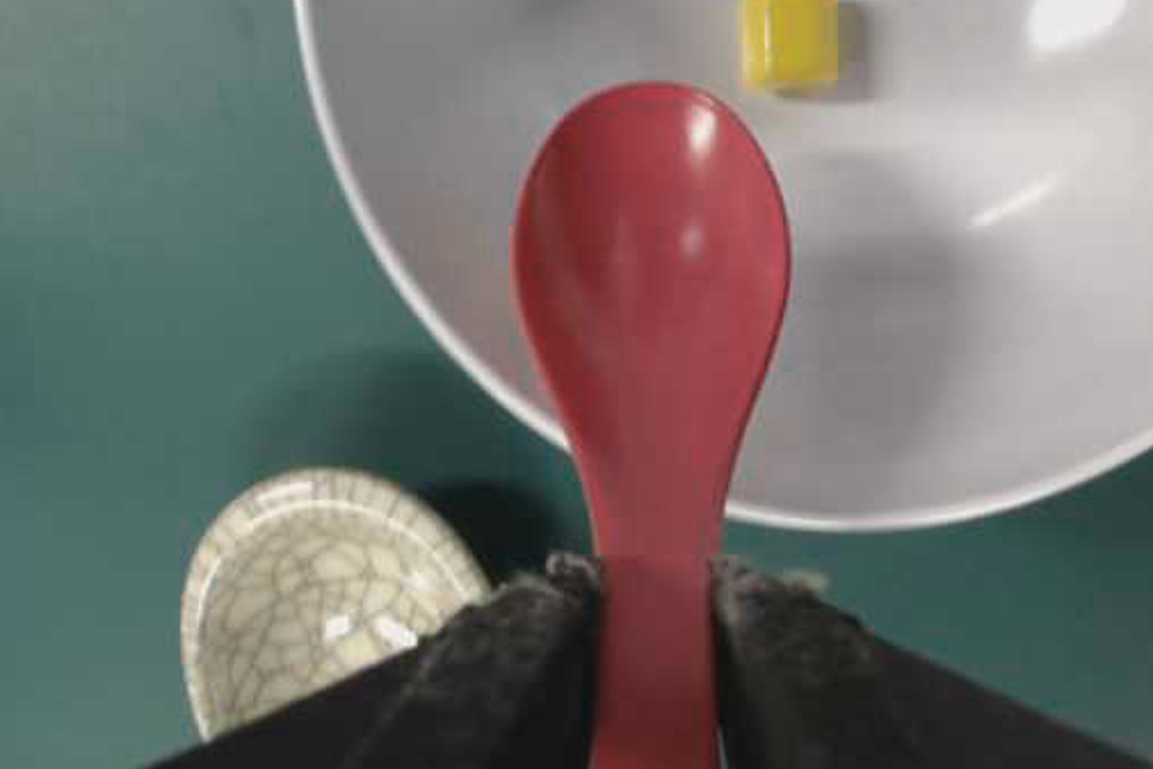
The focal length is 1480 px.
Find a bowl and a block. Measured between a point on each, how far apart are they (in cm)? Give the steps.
Bowl: at (1058, 313), depth ≈ 23.8 cm
Block: at (788, 35), depth ≈ 25.0 cm
Gap across the image ≈ 6.5 cm
Depth gap = 25.0 − 23.8 = 1.2 cm
Straight-line distance = √(gap across the image² + depth gap²) = √(6.5² + 1.2²) = 6.6 cm
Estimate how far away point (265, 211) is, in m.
0.296
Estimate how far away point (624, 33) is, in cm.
25.9
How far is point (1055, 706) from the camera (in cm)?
28.9
